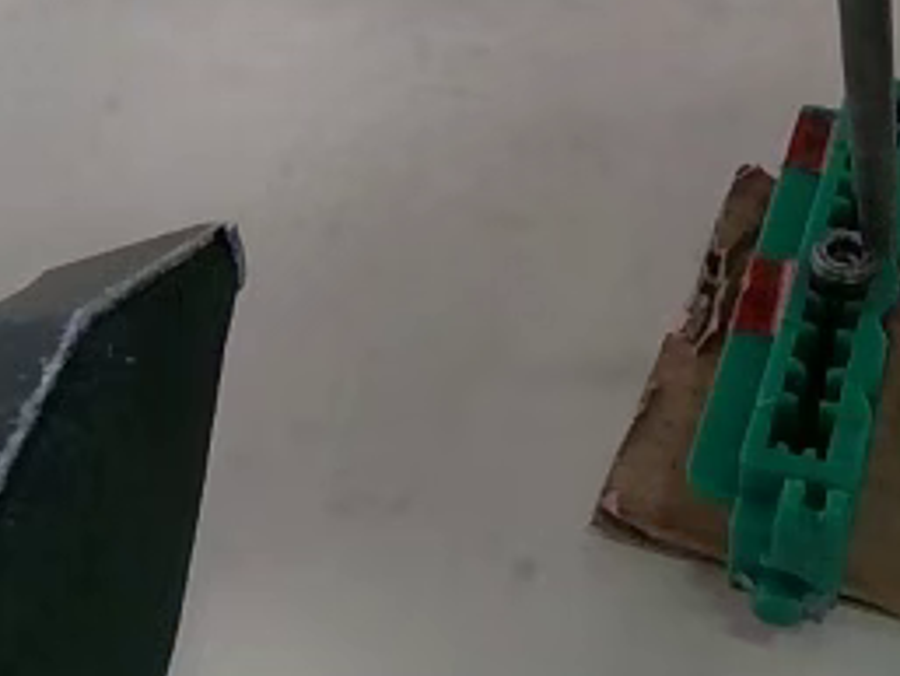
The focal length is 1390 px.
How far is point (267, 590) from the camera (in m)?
0.107
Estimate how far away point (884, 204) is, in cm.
10.1
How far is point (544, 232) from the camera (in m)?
0.132
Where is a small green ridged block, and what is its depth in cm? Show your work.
Location: (786, 432)
Endpoints: (728, 327), (882, 360)
Size in the image = √((882 − 728)² + (360 − 327)²) = 157 px
Real size ≈ 1.2 cm
Depth = focal length × real size / size in the image = 1390 × 1.2 / 157 = 10.6 cm
